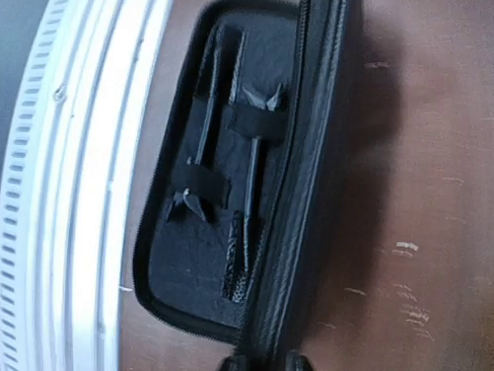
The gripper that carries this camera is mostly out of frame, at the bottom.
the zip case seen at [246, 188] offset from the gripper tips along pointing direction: 5 in
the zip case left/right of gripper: Left
